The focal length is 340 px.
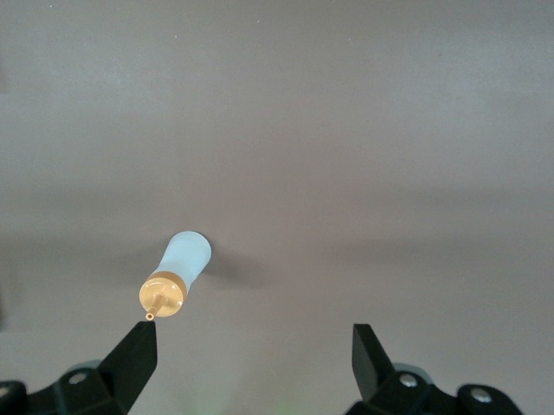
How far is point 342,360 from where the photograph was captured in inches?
23.85

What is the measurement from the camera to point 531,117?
49.3 centimetres

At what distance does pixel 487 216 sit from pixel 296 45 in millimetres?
399

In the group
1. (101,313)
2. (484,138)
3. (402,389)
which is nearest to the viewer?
(402,389)

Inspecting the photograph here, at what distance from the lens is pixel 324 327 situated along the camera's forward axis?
58.7 cm

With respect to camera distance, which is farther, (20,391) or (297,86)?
(297,86)

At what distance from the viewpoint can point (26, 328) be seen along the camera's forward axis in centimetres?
59.2

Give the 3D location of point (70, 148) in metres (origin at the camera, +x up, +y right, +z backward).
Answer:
(0.094, -0.321, -0.511)

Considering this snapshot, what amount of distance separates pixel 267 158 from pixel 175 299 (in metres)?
0.24

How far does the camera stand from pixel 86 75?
484 millimetres

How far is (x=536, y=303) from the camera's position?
1.878 feet

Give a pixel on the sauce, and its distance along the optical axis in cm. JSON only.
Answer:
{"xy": [178, 271], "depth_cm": 42.2}

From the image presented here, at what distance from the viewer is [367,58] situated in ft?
1.56

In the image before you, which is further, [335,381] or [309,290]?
[335,381]

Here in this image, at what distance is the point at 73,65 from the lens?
1.576 ft

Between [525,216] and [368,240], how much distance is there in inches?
10.02

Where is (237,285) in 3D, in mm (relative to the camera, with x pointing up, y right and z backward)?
(-130, -71, -568)

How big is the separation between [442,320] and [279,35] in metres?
0.54
